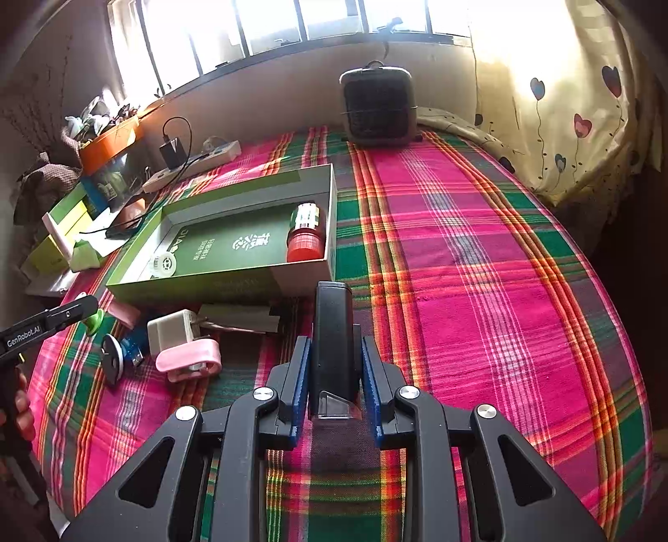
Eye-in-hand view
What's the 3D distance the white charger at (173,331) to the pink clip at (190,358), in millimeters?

29 millimeters

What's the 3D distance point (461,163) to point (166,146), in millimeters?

583 millimeters

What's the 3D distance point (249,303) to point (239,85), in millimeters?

575 millimeters

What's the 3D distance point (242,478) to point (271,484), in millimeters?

92 millimeters

